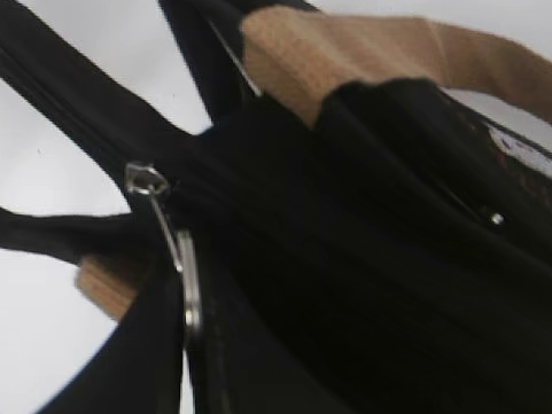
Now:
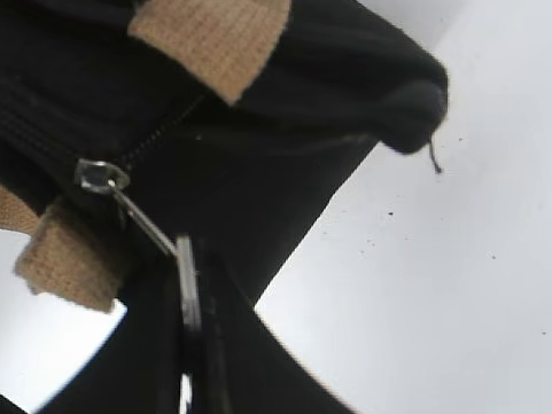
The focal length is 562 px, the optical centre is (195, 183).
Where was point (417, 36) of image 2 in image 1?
out of view
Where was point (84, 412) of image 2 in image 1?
on the gripper
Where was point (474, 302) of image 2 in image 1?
out of view
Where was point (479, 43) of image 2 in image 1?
out of view
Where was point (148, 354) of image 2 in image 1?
on the gripper
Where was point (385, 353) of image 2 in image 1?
out of view
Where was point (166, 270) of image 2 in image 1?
on the gripper
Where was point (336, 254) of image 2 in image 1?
out of view
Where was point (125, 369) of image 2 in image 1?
on the gripper
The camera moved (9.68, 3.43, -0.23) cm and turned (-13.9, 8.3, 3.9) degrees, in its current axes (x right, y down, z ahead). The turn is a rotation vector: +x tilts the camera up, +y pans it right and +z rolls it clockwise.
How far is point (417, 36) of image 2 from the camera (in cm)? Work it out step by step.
Match in image 1: out of view, so can't triangulate
Estimated depth ≈ 26.9 cm
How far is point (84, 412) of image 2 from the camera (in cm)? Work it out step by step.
Match in image 1: it moves with the camera, so can't triangulate
Estimated depth ≈ 6.7 cm
